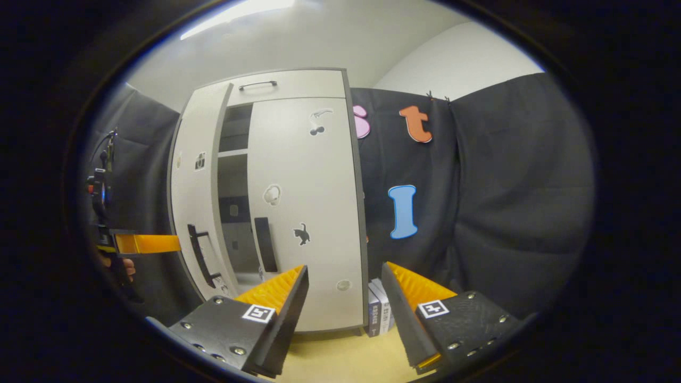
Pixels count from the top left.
**Question:** For this image, determine the depth of the spot at (374, 186). Report lengths in cm. Return JSON.
**Answer:** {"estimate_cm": 83.2}

**Question:** Which is nearest the camera out of the spot at (323, 168) and the spot at (434, 108)? Return JSON.
**Answer:** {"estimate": "spot at (323, 168)"}

**Question:** distance from camera to the spot at (458, 299)? Report lengths in cm. Return JSON.
**Answer:** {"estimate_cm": 6.1}

**Question:** Could you estimate how far the spot at (437, 128) is from the camera? Report lengths in cm. Return JSON.
**Answer:** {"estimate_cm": 82.1}

